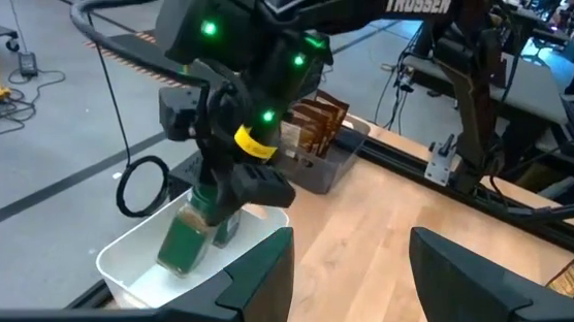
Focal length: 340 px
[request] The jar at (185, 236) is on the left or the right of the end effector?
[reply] left
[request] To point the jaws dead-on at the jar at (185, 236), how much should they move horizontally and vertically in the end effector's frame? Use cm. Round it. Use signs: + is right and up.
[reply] -16, -12
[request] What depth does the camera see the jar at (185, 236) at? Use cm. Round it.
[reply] 38
